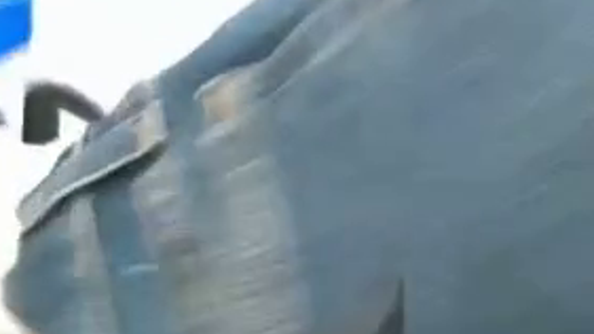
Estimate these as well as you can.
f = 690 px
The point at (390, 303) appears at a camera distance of 91 mm.
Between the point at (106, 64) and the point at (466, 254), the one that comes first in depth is the point at (466, 254).
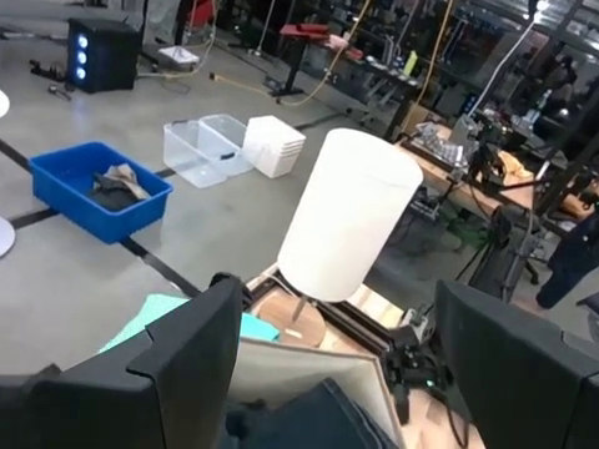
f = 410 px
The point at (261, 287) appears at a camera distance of 868 mm.
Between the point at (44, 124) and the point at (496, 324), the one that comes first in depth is the point at (496, 324).
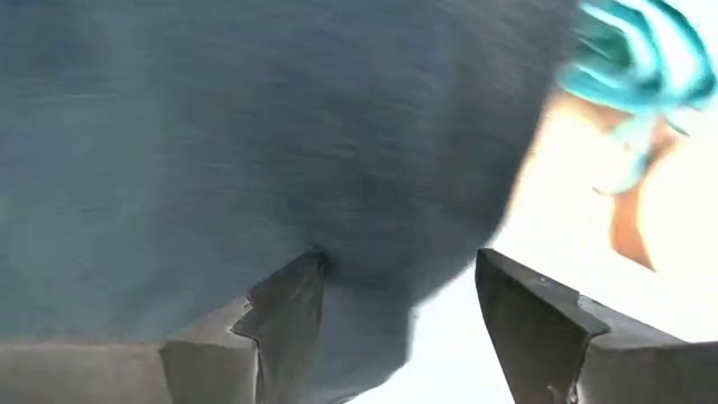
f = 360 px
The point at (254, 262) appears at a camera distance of 121 mm.
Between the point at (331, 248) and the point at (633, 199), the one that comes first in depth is the point at (331, 248).
